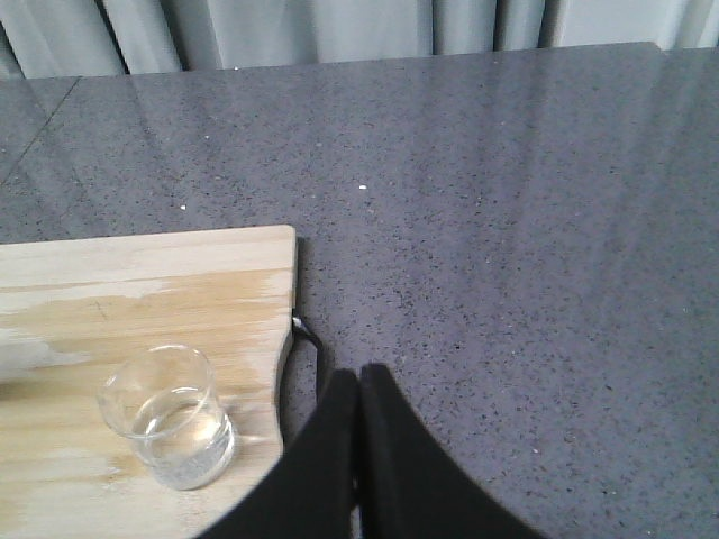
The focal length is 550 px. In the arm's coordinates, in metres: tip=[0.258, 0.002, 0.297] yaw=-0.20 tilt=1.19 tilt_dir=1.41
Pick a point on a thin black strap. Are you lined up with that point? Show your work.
Thin black strap: at (307, 335)
Going straight down, the gripper lands: below the image
Offset right in the image ≈ -0.052 m
Offset up in the image ≈ 0.159 m
Image right, in the arm's axes = (cos(yaw), sin(yaw)) = (cos(-0.20), sin(-0.20)) = (0.980, -0.199)
Image up, in the arm's axes = (-sin(yaw), cos(yaw)) = (0.199, 0.980)
Move = offset right · image right + offset up · image up = -0.052 · (0.980, -0.199) + 0.159 · (0.199, 0.980) = (-0.019, 0.166) m
New position = tip + move = (0.258, 0.002) + (-0.019, 0.166) = (0.239, 0.168) m
Distance to move = √((-0.019)² + 0.166²) = 0.167 m
Lined up (within 0.02 m)? 0.167 ≥ 0.02, so no
